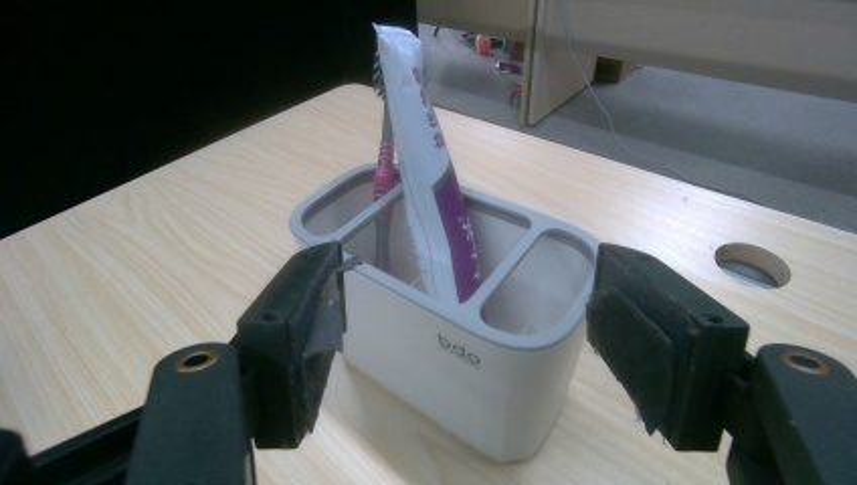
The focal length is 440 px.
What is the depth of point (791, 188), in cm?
139.9
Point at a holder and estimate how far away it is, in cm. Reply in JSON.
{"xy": [473, 358], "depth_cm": 17.6}
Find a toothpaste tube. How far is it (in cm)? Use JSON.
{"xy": [435, 213], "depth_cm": 22.0}
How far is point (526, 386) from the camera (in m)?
0.179
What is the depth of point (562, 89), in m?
1.852
